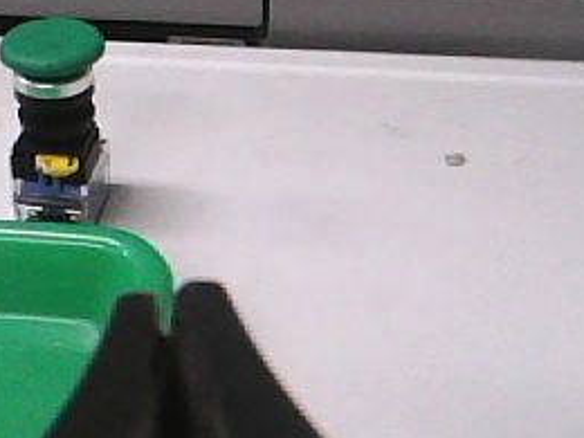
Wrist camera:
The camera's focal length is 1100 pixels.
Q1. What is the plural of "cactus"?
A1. The plural of "cactus" is "cacti" or "cactuses".

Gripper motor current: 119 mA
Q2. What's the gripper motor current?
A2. The gripper motor current is 119 mA.

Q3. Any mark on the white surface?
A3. A small greyish spot.

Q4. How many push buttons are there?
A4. There is one push button.

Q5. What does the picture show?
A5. A dark gripper is in front of a green plastic container on a white surface, with a green-topped push button standing behind it.

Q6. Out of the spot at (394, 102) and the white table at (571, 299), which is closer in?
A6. The white table at (571, 299), it seems.

